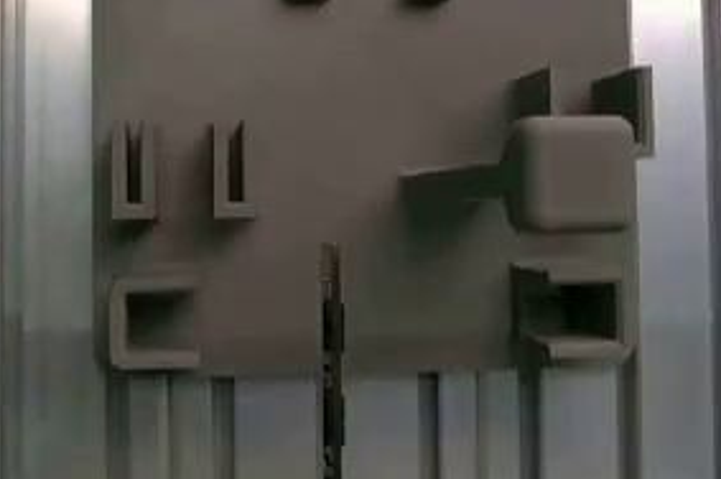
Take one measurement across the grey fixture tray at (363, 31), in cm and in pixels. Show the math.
True span: about 19.9 cm
Opposite edges: (94, 92), (647, 88)
Apparent span = sqrt((647 - 94)^2 + (92 - 88)^2) = 553 px
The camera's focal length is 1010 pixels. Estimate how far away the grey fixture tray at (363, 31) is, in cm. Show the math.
Depth = focal length * true span / apparent span = 1010 * 19.9 / 553 = 36.3 cm
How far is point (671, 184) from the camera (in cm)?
39.7
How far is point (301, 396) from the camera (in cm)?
38.0
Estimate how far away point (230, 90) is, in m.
0.379
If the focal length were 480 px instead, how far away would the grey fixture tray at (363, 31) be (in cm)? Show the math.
Depth = focal length * true span / apparent span = 480 * 19.9 / 553 = 17.3 cm
